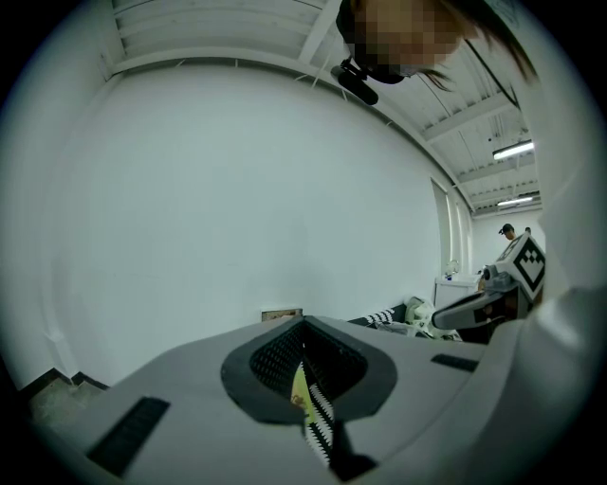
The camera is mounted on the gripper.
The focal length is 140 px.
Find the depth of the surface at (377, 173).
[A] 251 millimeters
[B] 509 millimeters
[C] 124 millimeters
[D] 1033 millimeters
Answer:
D
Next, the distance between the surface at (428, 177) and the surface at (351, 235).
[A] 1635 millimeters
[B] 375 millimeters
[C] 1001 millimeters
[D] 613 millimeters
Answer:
A
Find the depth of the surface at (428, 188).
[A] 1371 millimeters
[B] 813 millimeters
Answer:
A
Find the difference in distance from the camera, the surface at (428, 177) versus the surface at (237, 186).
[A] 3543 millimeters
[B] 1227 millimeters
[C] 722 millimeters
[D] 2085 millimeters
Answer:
C
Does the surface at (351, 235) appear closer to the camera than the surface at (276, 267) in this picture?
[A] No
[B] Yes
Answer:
A
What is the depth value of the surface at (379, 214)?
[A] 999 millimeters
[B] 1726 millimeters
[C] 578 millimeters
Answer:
A
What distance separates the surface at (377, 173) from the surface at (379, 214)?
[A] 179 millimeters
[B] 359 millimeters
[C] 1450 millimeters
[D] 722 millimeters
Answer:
B
